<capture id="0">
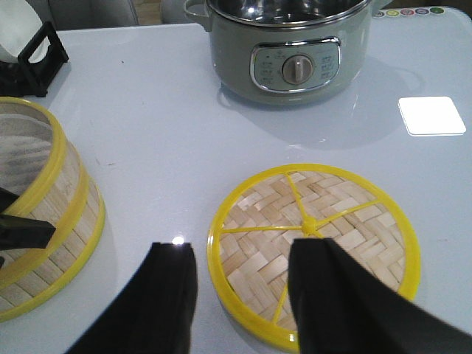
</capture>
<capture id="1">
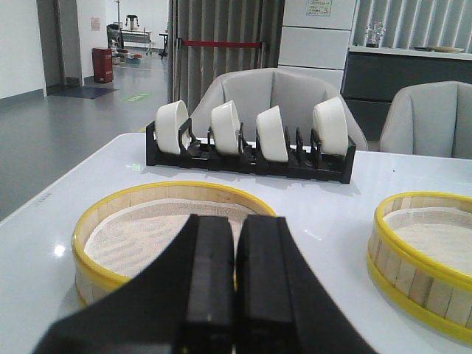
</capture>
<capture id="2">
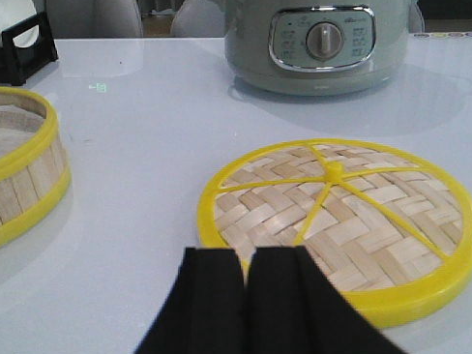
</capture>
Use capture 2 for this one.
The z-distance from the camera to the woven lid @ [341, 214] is 0.342 m.
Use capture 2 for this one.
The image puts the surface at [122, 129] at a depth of 0.553 m.
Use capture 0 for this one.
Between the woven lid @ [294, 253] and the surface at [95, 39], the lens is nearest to the woven lid @ [294, 253].
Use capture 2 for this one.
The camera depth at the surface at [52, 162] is 0.423 m.
